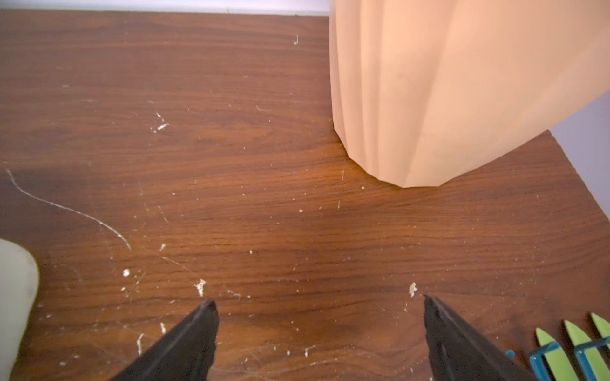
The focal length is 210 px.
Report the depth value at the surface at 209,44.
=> 28.8 cm
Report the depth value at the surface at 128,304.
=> 15.9 cm
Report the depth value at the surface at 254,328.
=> 15.7 cm
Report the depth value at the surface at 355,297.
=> 16.9 cm
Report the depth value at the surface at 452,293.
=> 17.5 cm
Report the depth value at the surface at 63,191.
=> 19.1 cm
